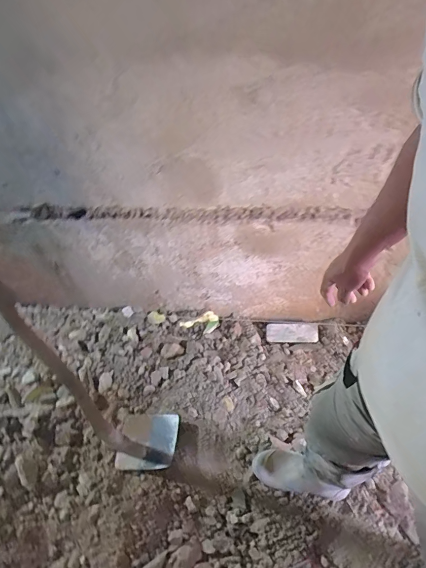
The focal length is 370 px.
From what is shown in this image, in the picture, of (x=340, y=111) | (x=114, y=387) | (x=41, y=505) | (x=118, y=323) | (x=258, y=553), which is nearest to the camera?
(x=340, y=111)

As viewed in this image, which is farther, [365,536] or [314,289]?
[314,289]

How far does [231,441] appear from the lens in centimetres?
117.1

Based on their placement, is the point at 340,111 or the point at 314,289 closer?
the point at 340,111

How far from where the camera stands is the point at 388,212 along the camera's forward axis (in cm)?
54.5

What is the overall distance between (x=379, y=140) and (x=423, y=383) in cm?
82.1

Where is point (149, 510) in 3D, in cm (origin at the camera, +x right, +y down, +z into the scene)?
(-18.3, 65.7, 108.0)

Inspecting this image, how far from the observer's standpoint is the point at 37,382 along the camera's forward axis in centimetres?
140.2

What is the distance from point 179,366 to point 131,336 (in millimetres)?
271

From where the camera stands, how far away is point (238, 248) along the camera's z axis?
124.7 cm

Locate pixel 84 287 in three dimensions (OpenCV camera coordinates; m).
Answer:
(-0.527, 0.014, 1.529)

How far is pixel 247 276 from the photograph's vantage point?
1.352 metres

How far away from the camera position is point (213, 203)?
3.700 feet

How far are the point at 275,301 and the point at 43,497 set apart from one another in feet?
3.359

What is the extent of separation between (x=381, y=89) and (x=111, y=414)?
1.241 m

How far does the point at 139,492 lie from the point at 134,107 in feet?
3.529

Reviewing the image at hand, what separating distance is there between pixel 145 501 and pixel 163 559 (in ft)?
0.496

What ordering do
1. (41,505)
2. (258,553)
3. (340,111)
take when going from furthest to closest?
(41,505) → (258,553) → (340,111)

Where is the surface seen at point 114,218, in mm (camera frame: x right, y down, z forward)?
(-326, -216, 1234)

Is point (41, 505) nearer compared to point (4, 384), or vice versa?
point (41, 505)

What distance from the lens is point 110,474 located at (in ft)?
3.786

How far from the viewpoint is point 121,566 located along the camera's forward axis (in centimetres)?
100.0

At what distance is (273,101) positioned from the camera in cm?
85.2
